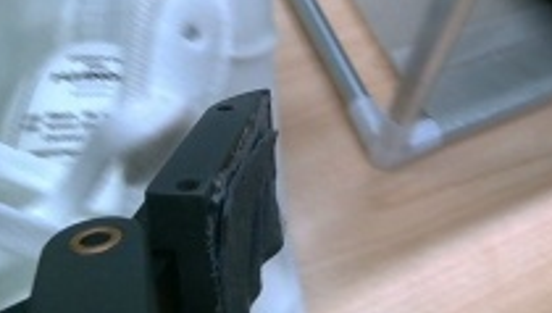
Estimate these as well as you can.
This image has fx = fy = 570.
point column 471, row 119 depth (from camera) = 220 mm
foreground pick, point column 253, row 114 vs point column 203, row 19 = point column 253, row 114
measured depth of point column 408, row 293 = 197 mm
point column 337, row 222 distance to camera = 207 mm
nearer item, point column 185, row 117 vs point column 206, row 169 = point column 206, row 169
